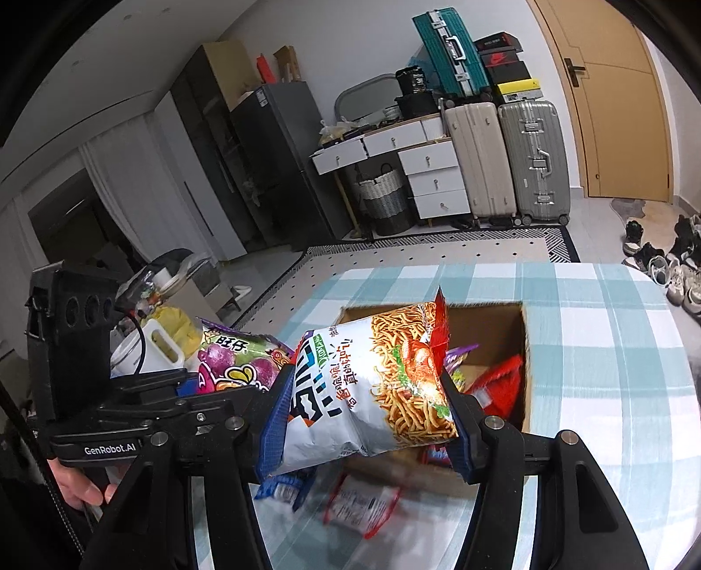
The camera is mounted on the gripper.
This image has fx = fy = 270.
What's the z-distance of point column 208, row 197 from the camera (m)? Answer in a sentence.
The camera is 2.68 m from point column 208, row 197.

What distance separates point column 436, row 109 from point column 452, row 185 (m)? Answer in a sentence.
That's roughly 0.50 m.

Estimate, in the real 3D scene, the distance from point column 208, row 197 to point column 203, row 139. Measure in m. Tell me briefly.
Roughly 0.70 m in a straight line.

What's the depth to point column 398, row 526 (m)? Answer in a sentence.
Point column 398, row 526 sits about 0.17 m away.

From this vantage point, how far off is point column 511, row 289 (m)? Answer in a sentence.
I'd say 0.37 m.

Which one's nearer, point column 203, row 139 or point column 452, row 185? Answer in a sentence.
Point column 452, row 185 is closer to the camera.

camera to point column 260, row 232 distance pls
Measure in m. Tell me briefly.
Close to 2.70 m.

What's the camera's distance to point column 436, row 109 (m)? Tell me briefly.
Approximately 1.32 m.

